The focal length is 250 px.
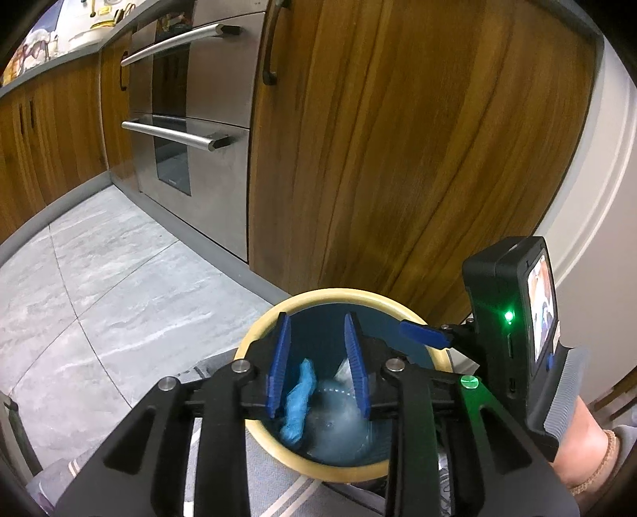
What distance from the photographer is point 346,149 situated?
29.6cm

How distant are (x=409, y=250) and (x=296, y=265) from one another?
0.22 meters

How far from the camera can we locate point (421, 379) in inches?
2.83

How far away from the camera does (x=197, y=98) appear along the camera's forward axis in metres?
0.36

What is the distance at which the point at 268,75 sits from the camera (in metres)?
0.27

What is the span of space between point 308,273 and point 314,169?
203 millimetres

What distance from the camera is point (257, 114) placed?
328 mm

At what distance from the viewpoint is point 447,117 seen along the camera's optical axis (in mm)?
209

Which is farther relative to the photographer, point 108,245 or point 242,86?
point 108,245

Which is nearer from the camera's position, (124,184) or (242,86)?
(242,86)

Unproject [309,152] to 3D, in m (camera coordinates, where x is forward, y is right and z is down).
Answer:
(0.326, -0.007, -0.155)

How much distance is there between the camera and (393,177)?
11.24 inches

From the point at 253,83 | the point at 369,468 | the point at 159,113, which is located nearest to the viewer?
the point at 369,468

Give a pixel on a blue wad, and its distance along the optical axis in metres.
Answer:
[299, 402], 0.357 metres

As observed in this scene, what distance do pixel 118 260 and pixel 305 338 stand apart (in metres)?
0.69

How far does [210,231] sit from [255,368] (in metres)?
0.57

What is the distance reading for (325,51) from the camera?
0.23m

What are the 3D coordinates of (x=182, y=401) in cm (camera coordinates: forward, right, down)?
(6.3, -4.4, 4.7)
